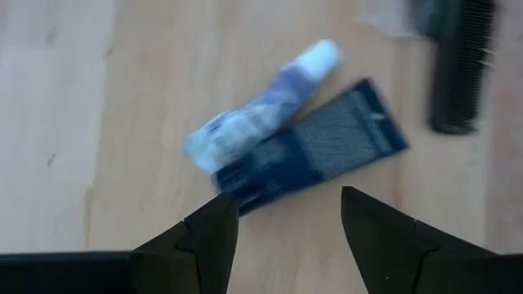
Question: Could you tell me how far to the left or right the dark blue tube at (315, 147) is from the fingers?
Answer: right 0.6 inches

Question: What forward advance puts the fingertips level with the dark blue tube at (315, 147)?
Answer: ~1.2 inches

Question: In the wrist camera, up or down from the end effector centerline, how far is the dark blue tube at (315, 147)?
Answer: up 0.4 inches

